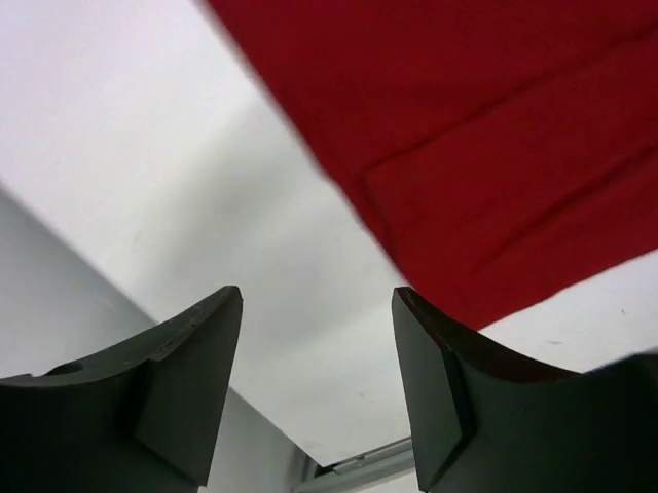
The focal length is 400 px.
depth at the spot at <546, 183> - 216 mm
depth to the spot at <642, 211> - 215 mm
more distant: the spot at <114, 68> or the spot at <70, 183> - The spot at <70, 183>
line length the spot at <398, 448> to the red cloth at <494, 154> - 266 mm
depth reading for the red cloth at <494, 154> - 213 mm
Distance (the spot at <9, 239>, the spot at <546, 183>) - 398 mm
